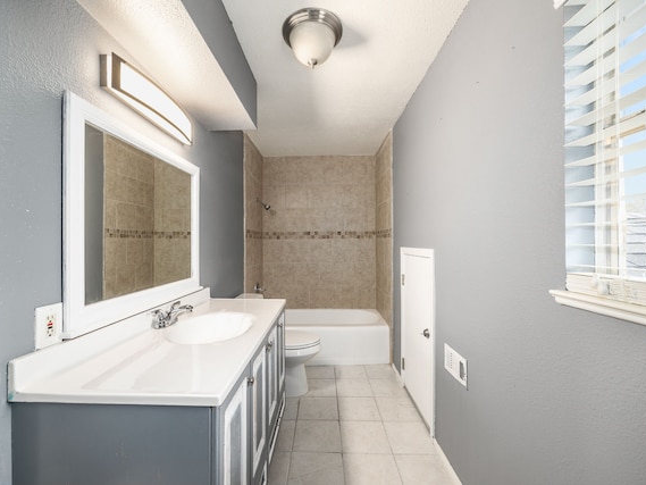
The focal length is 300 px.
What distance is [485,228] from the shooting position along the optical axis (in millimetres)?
1275

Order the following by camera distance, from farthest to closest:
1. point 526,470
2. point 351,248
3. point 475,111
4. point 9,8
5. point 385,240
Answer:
point 351,248 > point 385,240 > point 475,111 > point 526,470 > point 9,8

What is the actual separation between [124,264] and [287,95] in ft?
5.44

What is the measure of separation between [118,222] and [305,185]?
278 cm

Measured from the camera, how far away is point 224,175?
2449mm

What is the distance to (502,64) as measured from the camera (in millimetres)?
1136

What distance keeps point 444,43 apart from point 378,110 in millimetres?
906

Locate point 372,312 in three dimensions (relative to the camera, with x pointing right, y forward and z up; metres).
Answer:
(0.61, 3.69, -0.86)

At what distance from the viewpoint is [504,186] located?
1.14m

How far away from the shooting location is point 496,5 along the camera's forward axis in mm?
1166

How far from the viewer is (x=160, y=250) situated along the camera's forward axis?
1562mm

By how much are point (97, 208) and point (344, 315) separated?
3.10 m

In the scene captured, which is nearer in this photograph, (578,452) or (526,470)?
(578,452)

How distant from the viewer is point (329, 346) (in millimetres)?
3072

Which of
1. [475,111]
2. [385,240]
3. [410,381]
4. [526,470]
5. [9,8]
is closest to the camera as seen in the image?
[9,8]

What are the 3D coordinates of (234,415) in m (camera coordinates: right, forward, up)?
(-0.28, 0.94, -0.55)

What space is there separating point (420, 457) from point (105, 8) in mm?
2551

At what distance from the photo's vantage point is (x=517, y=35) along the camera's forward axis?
1046 mm

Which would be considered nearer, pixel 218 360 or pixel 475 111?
pixel 218 360

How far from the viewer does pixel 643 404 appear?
0.66 metres

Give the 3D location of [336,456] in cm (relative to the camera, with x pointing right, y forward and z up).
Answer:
(8, 176, -125)

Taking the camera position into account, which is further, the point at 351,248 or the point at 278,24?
the point at 351,248

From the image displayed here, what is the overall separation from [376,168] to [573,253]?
3129 millimetres
